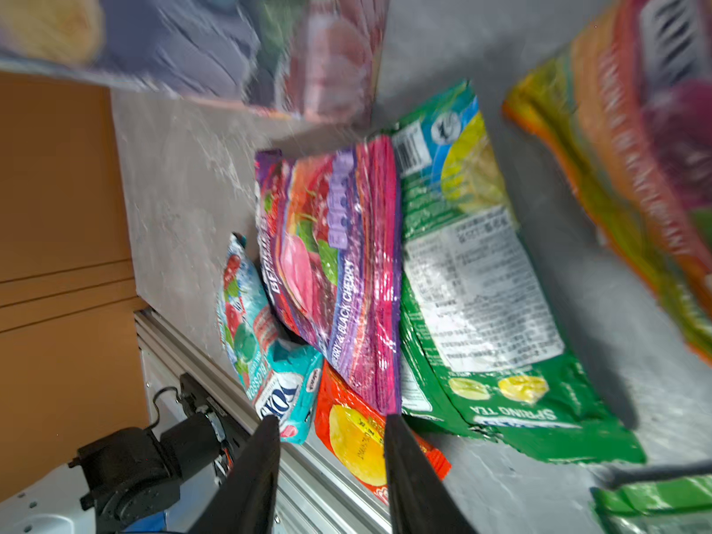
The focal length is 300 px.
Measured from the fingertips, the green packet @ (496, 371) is 7.9 cm away.
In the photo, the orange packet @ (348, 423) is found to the right of the gripper.
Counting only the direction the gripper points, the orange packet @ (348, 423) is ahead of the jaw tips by 8.8 cm.
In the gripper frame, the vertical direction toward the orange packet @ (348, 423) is down.
